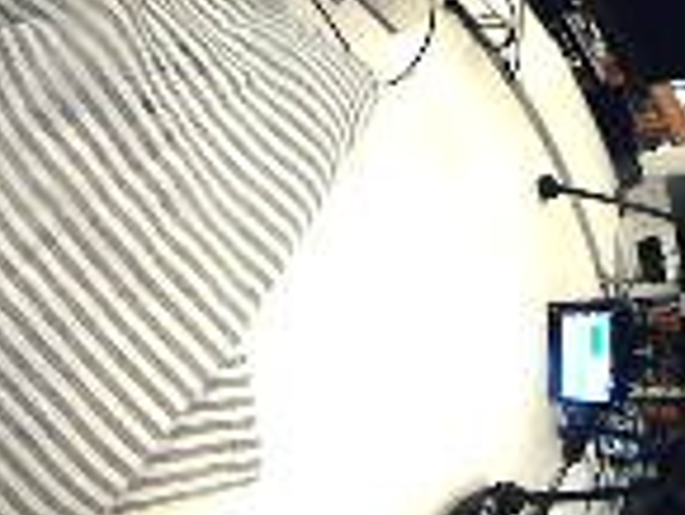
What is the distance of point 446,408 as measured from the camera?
0.960ft

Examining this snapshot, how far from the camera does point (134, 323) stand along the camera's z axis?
0.146 meters

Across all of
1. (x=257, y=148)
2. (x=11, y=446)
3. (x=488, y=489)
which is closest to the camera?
(x=11, y=446)

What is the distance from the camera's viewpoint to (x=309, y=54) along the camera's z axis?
23.8 cm

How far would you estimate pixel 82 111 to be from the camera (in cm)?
15.4

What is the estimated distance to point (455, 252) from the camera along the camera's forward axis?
1.121ft

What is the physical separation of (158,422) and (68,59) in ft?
0.659

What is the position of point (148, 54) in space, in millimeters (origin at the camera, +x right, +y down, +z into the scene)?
(-99, -122, 180)

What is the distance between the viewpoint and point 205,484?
15.4 cm

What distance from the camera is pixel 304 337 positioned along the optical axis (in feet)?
0.716

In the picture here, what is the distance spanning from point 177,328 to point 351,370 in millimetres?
123

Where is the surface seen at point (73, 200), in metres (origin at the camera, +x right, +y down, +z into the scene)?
(-0.122, -0.033, 0.143)

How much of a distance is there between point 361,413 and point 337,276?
0.093 m

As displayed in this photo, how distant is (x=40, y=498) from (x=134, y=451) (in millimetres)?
50

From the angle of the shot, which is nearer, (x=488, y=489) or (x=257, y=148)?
(x=257, y=148)

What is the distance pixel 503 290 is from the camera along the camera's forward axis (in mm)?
391

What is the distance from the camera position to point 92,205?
0.484ft

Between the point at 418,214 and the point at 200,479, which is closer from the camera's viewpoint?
the point at 200,479

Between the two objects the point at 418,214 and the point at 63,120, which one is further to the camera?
the point at 418,214

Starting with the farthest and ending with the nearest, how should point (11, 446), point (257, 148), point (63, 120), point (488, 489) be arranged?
point (488, 489), point (257, 148), point (63, 120), point (11, 446)

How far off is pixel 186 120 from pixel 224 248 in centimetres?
7.5

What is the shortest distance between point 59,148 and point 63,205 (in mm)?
32

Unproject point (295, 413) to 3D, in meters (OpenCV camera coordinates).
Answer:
(-0.025, 0.091, 0.202)
